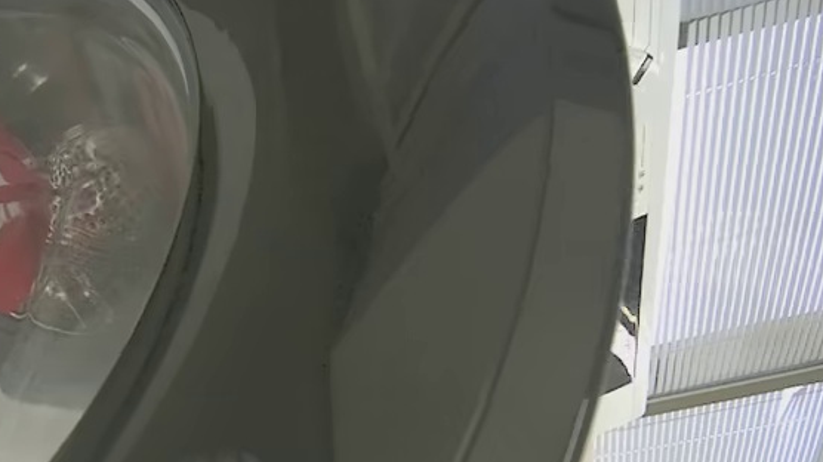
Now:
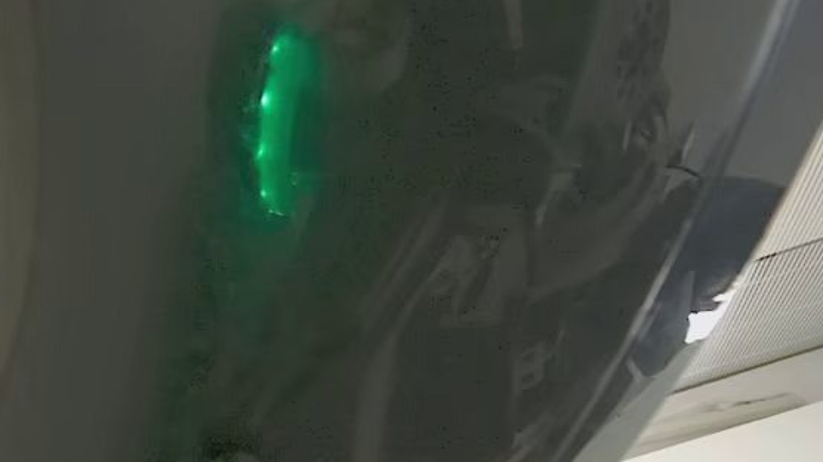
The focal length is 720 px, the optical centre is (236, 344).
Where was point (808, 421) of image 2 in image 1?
out of view
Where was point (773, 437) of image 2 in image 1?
out of view
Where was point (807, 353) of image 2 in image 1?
out of view
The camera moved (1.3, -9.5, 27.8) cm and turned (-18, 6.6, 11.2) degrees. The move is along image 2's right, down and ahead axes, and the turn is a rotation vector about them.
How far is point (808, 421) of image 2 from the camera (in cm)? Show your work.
Match in image 1: out of view, so can't triangulate
Estimated depth ≈ 206.5 cm
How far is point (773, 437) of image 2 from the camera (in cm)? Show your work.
Match in image 1: out of view, so can't triangulate
Estimated depth ≈ 207.5 cm
